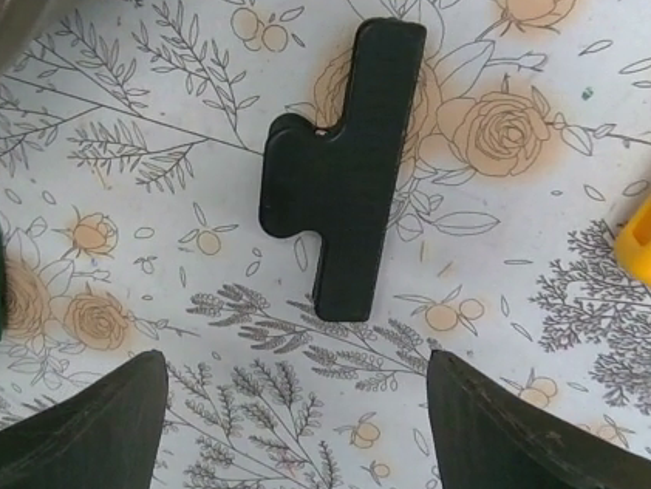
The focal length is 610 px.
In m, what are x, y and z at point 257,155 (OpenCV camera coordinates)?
(-0.024, -0.030, 0.210)

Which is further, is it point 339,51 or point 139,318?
point 139,318

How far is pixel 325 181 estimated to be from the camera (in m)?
0.20

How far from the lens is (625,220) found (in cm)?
19.8

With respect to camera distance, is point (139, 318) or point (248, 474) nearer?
point (139, 318)

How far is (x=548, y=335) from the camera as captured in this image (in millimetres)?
216

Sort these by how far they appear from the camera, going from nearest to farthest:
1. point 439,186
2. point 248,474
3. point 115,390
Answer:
1. point 115,390
2. point 439,186
3. point 248,474

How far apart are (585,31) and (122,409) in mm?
161

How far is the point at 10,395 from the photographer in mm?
270

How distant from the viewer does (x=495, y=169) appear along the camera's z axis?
199 millimetres

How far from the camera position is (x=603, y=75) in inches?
7.24

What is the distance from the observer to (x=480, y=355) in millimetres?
223

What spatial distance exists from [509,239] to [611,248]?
32mm

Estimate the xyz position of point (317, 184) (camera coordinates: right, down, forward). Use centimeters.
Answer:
(-0.3, -1.9, 19.5)

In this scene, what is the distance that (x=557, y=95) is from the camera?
0.19 meters

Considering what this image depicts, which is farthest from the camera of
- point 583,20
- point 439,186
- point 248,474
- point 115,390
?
point 248,474

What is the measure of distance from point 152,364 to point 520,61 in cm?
13.7

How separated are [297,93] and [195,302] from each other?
0.09 meters

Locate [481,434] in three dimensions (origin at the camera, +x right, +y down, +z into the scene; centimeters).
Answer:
(2.7, 3.3, 10.5)

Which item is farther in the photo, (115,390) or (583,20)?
(583,20)

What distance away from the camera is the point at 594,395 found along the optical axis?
0.22m

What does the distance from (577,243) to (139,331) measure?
16.8 centimetres

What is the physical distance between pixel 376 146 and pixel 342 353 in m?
0.08
